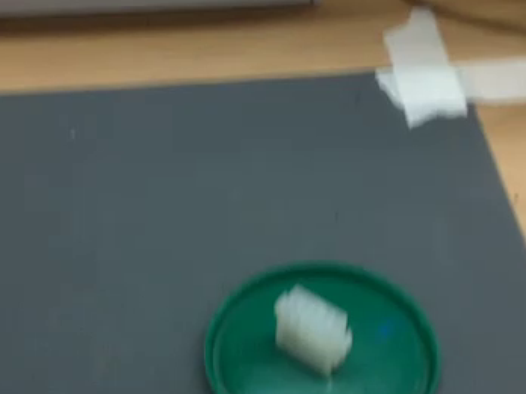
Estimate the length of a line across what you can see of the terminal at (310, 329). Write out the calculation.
Actual size ≈ 3.2 cm
Edges: (274, 307), (347, 352)
Apparent size = √((347 - 274)² + (352 - 307)²) = 86 px
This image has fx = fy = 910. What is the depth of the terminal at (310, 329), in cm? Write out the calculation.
Distance = focal length × actual size / apparent size = 910 × 3.2 / 86 = 33.9 cm
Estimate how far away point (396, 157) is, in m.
0.426
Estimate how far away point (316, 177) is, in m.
0.420
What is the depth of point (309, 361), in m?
0.347
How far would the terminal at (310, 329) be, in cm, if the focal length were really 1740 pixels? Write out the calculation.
Distance = focal length × actual size / apparent size = 1740 × 3.2 / 86 = 64.7 cm
